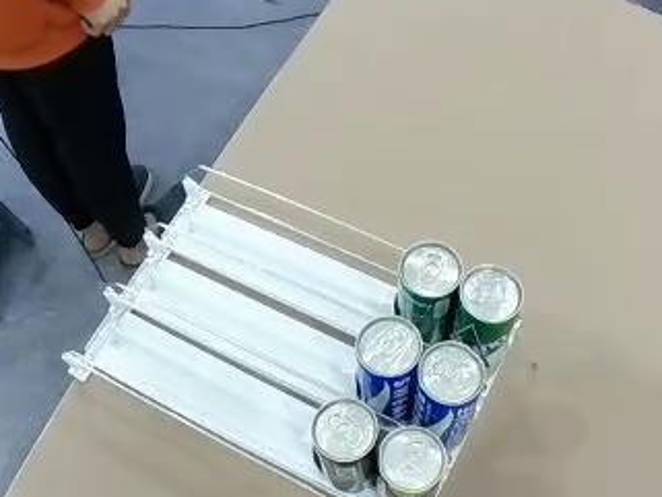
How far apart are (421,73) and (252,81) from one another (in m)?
1.318

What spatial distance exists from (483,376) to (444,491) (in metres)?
0.154

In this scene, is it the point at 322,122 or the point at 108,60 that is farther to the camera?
the point at 108,60

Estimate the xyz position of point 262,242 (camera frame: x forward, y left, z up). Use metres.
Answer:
(0.776, 0.071, 0.007)

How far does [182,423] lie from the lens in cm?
68.5

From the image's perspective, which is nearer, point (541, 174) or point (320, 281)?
point (320, 281)

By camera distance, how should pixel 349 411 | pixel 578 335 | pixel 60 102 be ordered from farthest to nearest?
pixel 60 102 > pixel 578 335 > pixel 349 411

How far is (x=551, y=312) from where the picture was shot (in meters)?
0.725

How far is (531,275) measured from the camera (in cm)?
74.7

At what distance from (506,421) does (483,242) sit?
0.195 m

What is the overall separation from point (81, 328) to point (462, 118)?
123.8 cm

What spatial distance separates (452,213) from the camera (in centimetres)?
78.7

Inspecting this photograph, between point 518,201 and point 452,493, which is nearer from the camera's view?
point 452,493

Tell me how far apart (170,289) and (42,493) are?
24.5 cm

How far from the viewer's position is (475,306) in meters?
0.574

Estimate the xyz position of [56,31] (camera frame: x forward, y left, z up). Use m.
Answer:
(1.111, 0.435, 0.359)

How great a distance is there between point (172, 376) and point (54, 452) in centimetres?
14.2

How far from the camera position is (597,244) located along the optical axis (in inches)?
29.99

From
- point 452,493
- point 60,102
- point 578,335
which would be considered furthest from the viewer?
point 60,102

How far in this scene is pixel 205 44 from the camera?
222.0 centimetres

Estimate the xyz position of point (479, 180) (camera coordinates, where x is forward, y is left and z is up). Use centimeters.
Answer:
(80.9, -16.3, 7.7)

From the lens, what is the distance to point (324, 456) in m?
0.542

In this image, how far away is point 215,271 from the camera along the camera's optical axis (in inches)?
30.06
